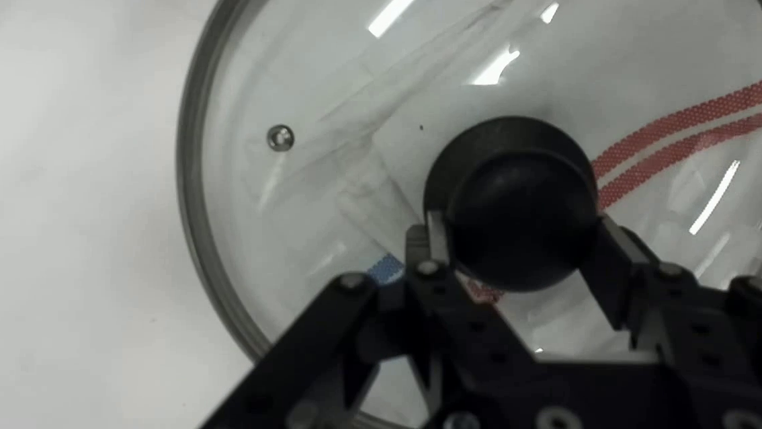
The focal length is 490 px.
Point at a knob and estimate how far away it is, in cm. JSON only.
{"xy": [520, 214], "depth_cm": 15.6}
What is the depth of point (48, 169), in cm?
21.2
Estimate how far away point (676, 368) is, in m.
0.088
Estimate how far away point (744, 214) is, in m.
0.231
